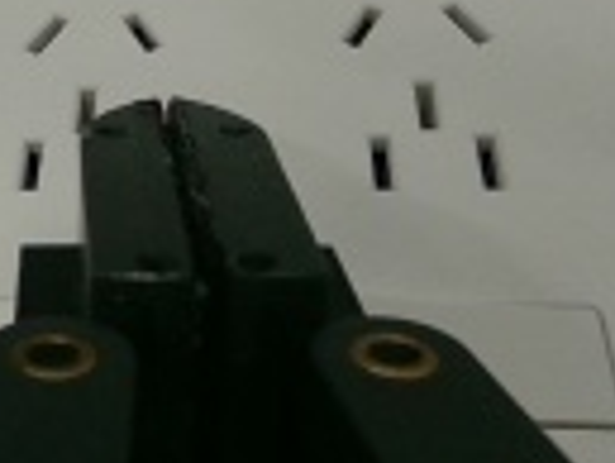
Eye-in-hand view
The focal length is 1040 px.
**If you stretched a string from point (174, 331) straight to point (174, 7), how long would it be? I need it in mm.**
80 millimeters

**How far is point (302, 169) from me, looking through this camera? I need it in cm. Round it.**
13 centimeters

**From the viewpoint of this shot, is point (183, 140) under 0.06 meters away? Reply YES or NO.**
NO

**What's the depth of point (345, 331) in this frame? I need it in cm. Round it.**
8 centimeters

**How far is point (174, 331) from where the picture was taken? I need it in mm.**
77 millimeters

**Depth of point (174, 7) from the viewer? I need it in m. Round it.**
0.15 meters

